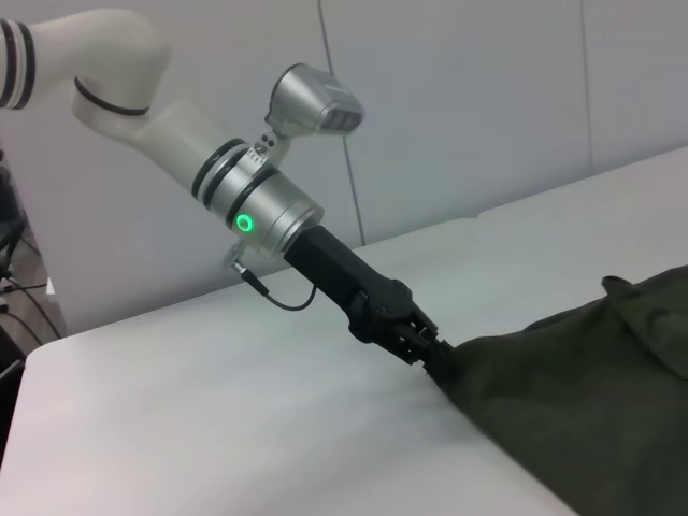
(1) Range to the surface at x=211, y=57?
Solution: 0.777 metres.
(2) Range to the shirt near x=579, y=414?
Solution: 0.438 metres.
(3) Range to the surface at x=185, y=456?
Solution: 0.499 metres.
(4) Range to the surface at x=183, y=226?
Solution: 0.831 metres.
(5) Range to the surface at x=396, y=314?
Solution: 0.489 metres.
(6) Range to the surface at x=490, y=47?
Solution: 0.889 metres.
